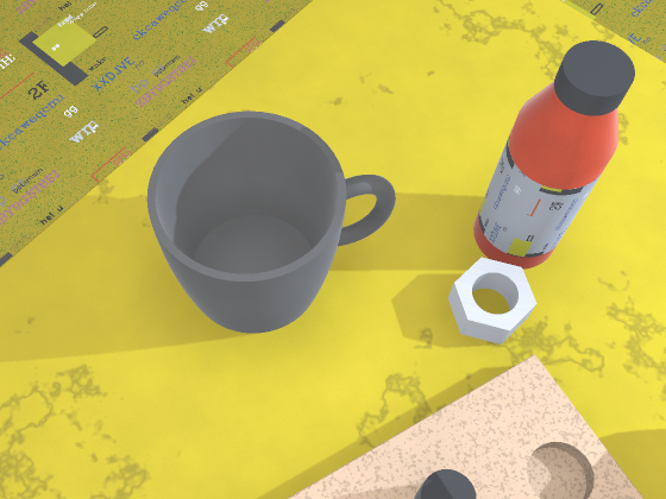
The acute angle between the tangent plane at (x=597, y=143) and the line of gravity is 21 deg.
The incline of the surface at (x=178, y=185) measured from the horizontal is 86 deg.
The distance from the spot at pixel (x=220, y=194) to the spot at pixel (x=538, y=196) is 7 inches.
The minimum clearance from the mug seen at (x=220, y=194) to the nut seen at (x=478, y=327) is 2 inches.
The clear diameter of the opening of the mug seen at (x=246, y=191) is 3 inches.
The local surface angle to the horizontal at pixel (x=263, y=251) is 0 deg.
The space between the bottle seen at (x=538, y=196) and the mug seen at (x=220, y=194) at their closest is 2 inches.
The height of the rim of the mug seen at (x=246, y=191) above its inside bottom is 3 inches.
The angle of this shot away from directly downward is 28 deg.
